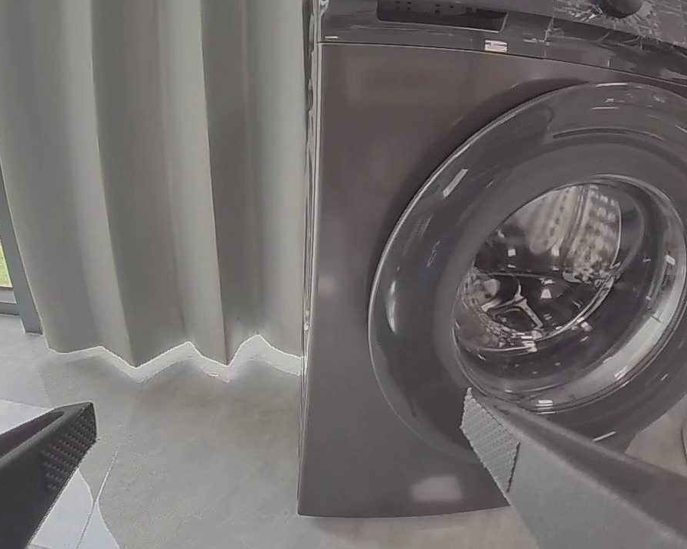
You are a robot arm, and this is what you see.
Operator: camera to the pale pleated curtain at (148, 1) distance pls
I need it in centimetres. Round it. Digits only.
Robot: 58
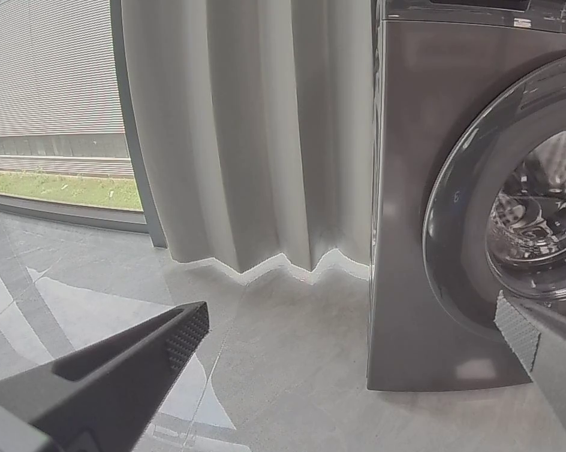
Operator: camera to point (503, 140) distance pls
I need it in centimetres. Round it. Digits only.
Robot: 28
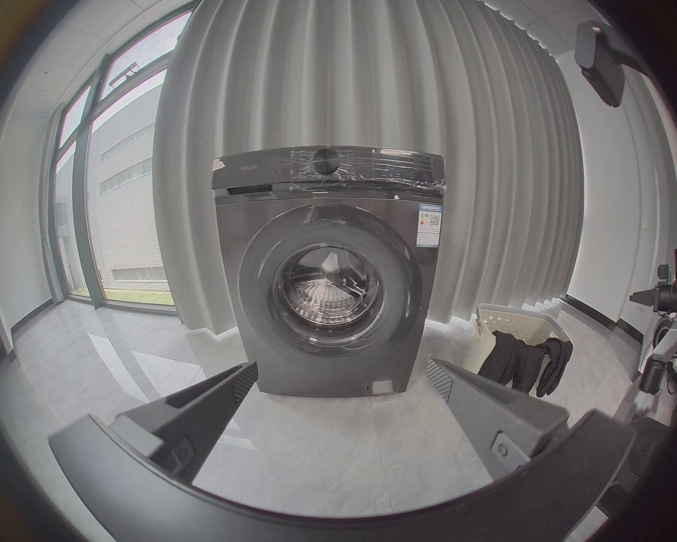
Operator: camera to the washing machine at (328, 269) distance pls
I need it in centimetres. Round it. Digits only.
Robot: 52
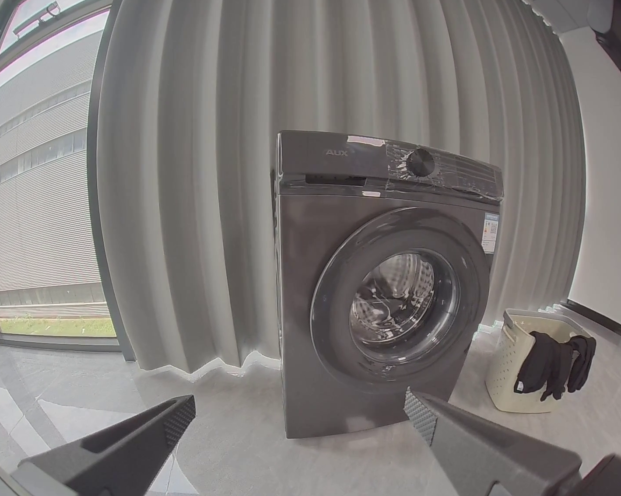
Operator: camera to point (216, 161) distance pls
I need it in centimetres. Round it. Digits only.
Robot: 73
